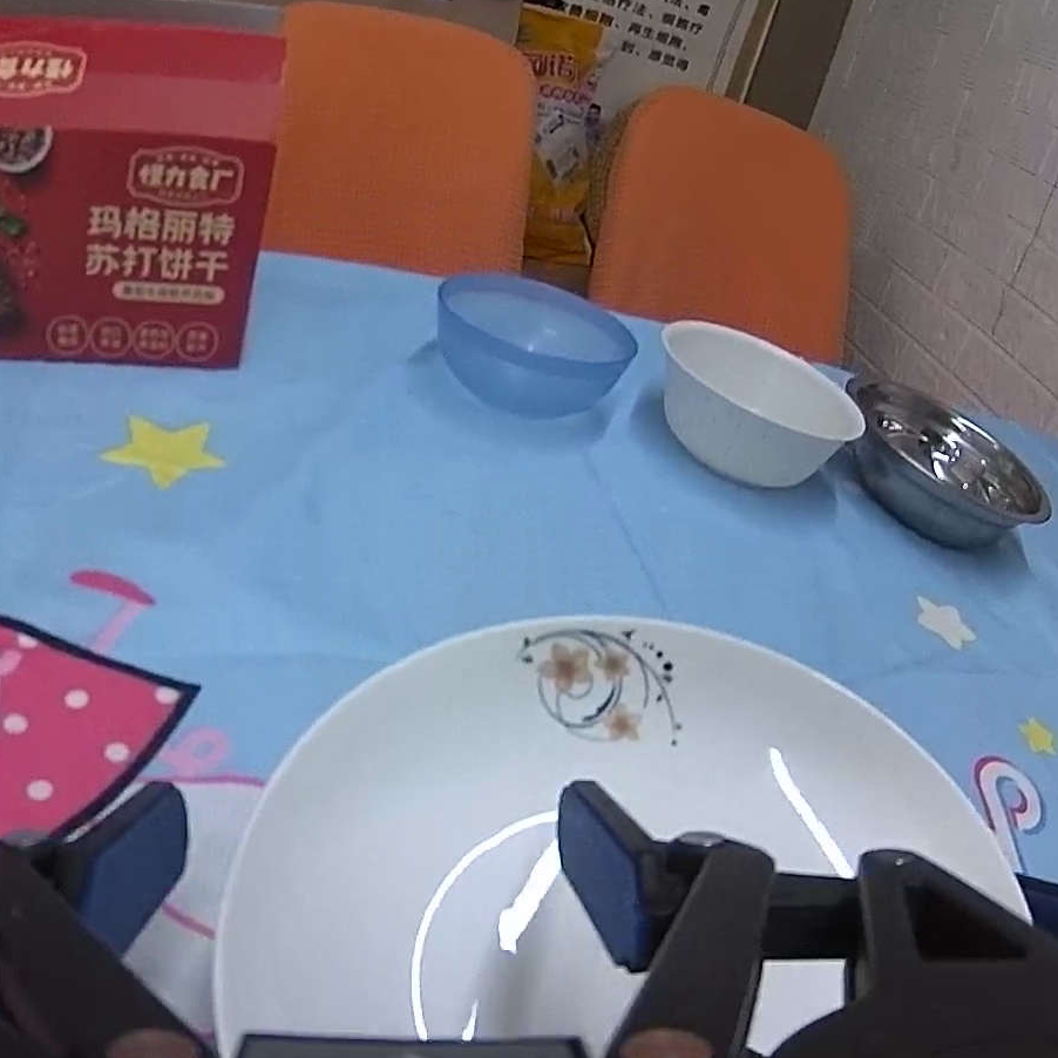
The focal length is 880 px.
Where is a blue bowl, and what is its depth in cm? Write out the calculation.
Pixel: (547, 368)
Opposite edges: (438, 316), (617, 380)
Apparent size = sqrt((617 - 438)^2 + (380 - 316)^2) = 190 px
True size: about 8.7 cm
Distance = focal length * true size / apparent size = 880 * 8.7 / 190 = 40.3 cm
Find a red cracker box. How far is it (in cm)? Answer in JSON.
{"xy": [58, 189], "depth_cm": 31.2}
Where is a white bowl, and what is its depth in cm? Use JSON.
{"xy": [761, 432], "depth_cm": 37.8}
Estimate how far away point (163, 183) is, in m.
0.322
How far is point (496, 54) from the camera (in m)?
0.818
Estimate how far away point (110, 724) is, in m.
0.226
